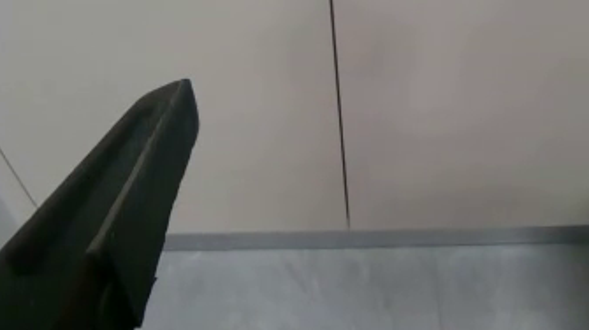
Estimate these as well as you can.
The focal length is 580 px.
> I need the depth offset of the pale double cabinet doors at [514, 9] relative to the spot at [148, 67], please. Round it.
-8 centimeters
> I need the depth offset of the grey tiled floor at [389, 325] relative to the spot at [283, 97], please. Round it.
16 centimeters
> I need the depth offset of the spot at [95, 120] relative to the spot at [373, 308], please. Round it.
-14 centimeters
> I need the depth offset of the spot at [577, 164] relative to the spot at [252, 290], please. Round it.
-18 centimeters
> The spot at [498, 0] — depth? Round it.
48 centimeters
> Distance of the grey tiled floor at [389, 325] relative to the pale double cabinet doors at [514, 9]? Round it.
44 centimeters
